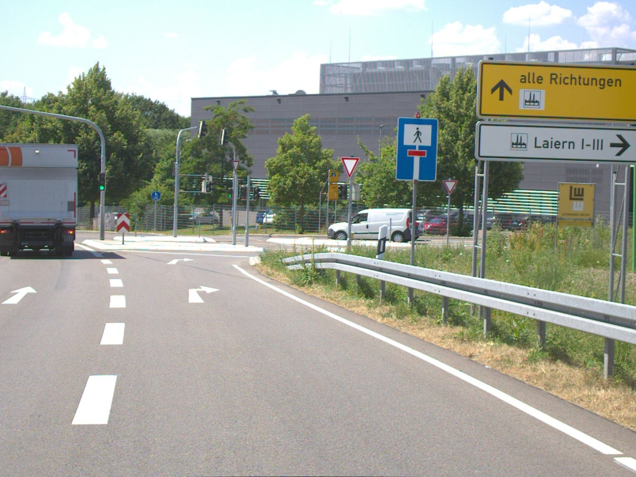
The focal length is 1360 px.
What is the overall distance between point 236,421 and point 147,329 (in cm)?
775

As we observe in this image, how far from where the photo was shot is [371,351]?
15.1 metres

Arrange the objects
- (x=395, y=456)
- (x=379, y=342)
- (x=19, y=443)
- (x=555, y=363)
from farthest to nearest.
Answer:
(x=379, y=342) > (x=555, y=363) > (x=19, y=443) > (x=395, y=456)

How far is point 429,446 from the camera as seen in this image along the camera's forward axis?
9008 millimetres

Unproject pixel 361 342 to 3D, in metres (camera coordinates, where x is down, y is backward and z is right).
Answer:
(1.21, -16.02, 0.51)

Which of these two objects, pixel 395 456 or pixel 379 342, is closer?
pixel 395 456

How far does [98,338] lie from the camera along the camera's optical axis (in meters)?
16.4

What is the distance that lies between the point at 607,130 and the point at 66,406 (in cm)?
975

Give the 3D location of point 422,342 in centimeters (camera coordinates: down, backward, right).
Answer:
(122, -1623, 124)

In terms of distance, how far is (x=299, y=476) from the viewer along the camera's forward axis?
26.0ft

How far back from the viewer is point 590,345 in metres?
14.0

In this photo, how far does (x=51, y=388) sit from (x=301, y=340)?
198 inches

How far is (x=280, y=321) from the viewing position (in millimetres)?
18940

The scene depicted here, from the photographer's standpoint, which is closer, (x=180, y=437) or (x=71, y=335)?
(x=180, y=437)

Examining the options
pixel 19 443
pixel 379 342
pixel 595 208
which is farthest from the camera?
pixel 595 208

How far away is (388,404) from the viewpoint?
36.2 feet

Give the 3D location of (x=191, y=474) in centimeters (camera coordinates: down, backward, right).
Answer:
(137, -794, -74)

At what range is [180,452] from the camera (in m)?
8.68

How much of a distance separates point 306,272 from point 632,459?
19.4m

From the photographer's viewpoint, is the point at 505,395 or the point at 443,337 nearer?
the point at 505,395

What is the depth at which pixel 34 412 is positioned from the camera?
10.3m

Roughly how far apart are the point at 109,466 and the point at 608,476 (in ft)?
9.74

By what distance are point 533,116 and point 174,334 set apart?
5.47m
